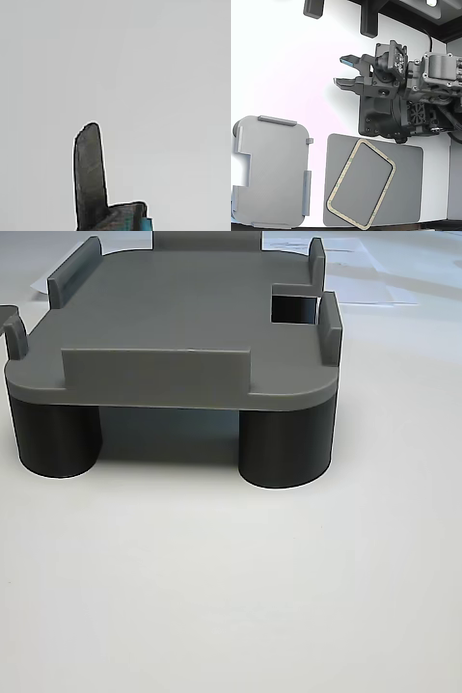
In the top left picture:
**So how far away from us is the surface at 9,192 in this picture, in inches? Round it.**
12

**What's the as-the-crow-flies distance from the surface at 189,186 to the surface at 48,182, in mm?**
53

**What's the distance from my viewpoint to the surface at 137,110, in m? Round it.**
0.30

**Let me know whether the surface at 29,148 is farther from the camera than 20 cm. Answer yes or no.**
yes

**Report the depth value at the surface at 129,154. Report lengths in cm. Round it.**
30

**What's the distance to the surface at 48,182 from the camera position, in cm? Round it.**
30

